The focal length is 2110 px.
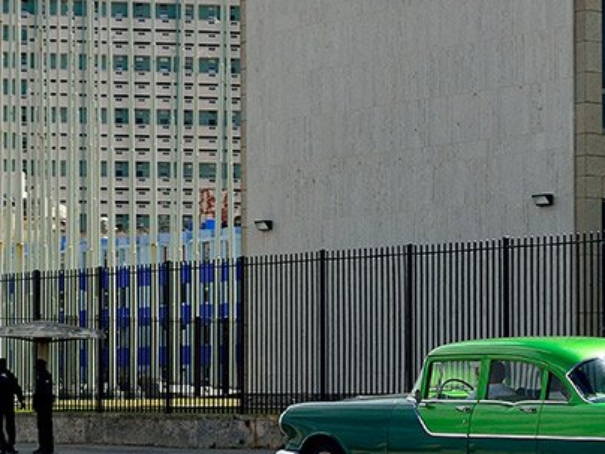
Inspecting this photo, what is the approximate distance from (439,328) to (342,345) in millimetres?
2012

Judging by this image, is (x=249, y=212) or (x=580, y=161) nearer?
(x=580, y=161)

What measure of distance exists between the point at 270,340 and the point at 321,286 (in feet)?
6.14

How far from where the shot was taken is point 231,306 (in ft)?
119

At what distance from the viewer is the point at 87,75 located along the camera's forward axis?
7002 centimetres

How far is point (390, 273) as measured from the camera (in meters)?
33.8

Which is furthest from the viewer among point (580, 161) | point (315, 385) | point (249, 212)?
point (249, 212)

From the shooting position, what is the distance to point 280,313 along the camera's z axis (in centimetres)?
3529

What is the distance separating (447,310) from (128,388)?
22.5ft

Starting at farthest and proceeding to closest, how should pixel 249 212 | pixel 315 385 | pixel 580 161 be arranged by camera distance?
pixel 249 212
pixel 580 161
pixel 315 385

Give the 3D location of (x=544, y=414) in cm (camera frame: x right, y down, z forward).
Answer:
(203, 157, 1801)

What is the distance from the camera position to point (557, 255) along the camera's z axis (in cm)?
3420

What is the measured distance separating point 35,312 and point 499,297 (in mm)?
9455

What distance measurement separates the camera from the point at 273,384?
34.9 meters

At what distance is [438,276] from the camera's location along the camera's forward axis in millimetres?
33333

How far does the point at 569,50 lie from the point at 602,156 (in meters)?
2.23

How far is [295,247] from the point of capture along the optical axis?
49310mm

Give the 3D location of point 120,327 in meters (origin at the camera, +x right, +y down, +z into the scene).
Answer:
(-3.32, 1.83, 38.49)

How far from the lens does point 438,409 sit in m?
18.9

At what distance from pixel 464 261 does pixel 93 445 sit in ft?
24.6

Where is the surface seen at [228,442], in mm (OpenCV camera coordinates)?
(-1208, 3503, 34439)
